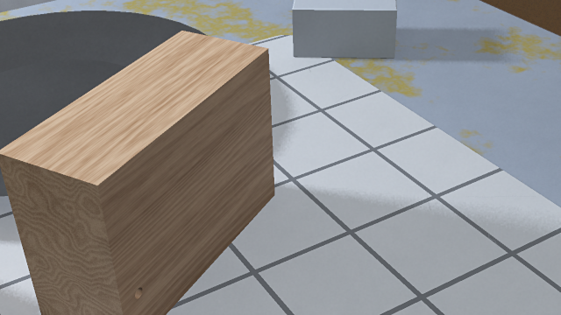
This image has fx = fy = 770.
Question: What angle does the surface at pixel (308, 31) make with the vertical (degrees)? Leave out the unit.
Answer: 0

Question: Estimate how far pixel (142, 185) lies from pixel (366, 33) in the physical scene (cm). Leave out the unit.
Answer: 28

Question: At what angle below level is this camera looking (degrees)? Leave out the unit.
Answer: 33

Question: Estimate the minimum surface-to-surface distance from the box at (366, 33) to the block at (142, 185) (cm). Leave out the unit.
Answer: 15

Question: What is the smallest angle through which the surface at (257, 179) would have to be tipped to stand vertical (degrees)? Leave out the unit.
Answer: 0

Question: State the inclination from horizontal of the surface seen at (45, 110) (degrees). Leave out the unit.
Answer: 0

